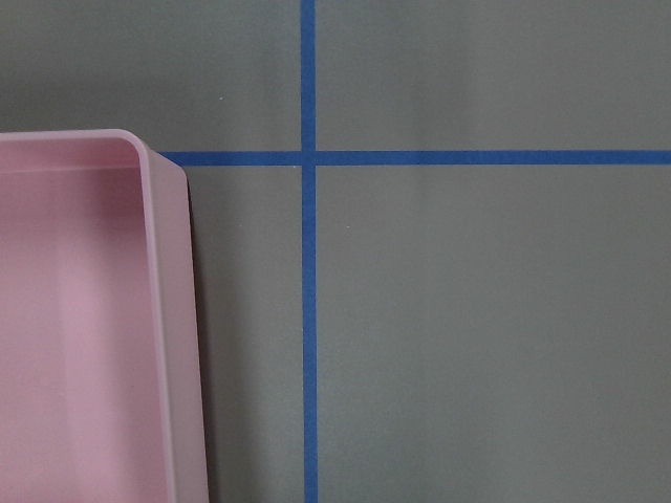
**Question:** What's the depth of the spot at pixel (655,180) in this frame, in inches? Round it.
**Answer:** 14 inches

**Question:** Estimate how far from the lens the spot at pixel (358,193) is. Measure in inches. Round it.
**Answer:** 14 inches

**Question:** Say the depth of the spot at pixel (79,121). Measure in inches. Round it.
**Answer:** 13 inches

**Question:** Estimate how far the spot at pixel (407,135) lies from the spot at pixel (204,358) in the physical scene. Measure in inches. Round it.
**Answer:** 9 inches

